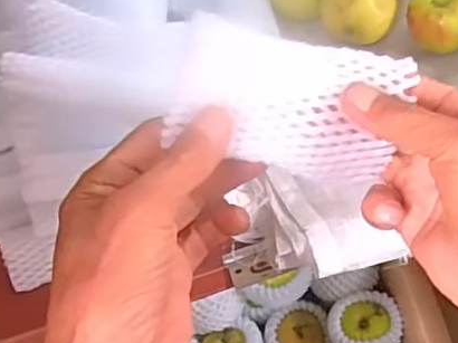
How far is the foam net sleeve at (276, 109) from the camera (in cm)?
33.3
